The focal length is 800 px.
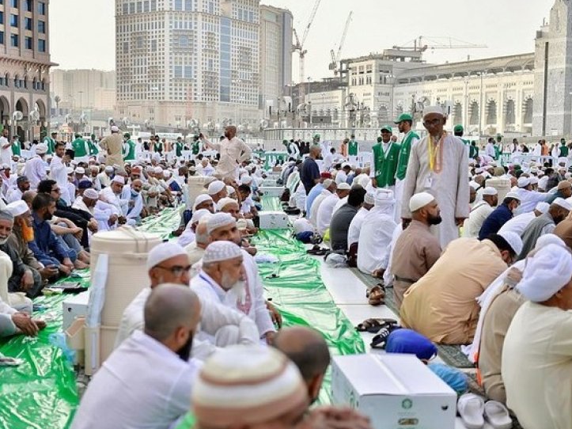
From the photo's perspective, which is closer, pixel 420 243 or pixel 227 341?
pixel 227 341

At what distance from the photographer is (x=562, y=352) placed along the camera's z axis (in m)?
2.88

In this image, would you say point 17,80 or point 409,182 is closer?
point 409,182

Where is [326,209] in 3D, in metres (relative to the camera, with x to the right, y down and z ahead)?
(0.42, -0.05, 8.30)

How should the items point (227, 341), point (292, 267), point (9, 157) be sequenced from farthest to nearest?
point (9, 157), point (292, 267), point (227, 341)

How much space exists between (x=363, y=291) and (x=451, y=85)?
54483 mm

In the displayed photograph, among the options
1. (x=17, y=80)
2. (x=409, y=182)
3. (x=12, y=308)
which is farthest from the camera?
(x=17, y=80)

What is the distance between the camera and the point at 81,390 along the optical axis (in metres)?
3.61

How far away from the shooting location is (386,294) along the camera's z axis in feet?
18.7

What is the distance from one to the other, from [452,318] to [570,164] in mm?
14161

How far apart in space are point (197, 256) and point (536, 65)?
47.1 m

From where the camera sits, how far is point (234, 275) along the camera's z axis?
10.7 ft

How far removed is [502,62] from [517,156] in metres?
38.9

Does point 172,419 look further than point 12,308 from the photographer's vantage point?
No

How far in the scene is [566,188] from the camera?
7.04 m

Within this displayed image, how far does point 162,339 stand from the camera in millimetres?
2115

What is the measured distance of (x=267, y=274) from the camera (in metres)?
6.56

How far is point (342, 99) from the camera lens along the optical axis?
69.1m

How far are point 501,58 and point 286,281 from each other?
2147 inches

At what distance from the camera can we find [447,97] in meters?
58.5

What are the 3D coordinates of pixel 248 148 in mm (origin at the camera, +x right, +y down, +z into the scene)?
(-447, -794, 9676)

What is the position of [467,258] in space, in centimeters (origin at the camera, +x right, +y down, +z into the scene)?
(97, 23, 430)

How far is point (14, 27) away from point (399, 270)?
44.4m
